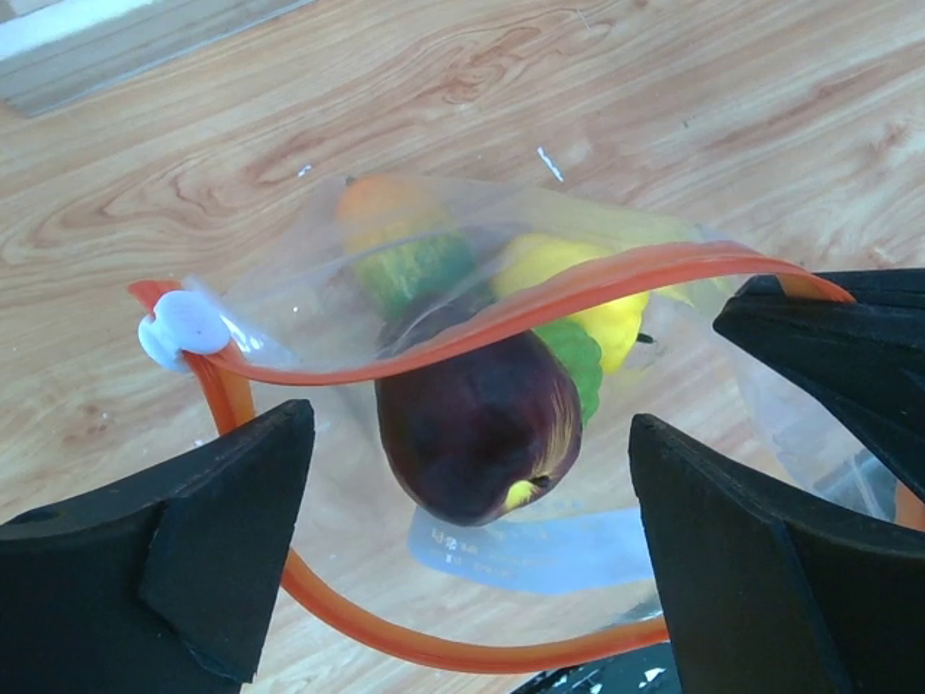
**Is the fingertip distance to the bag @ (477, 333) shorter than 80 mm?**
Yes

